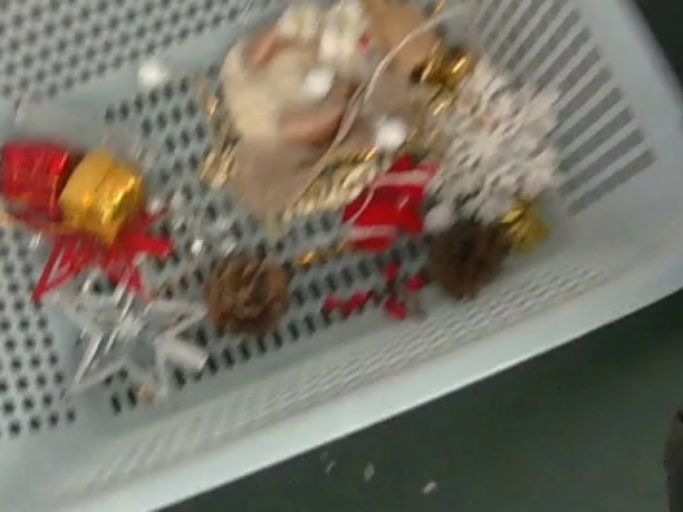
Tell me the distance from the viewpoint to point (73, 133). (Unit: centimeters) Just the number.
42.9

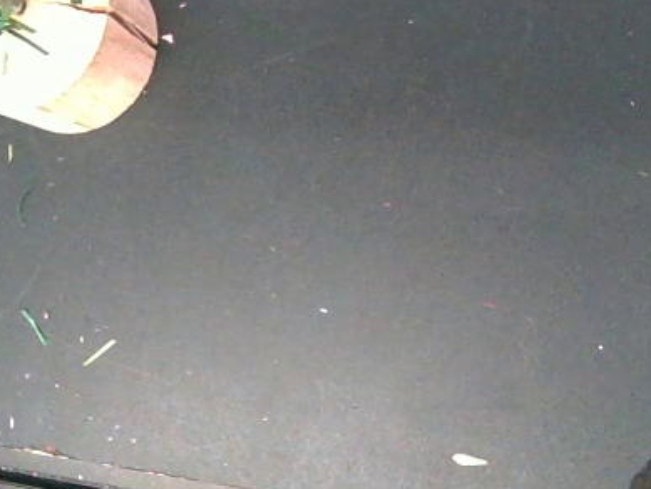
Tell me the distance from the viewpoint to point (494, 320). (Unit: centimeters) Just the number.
30.1

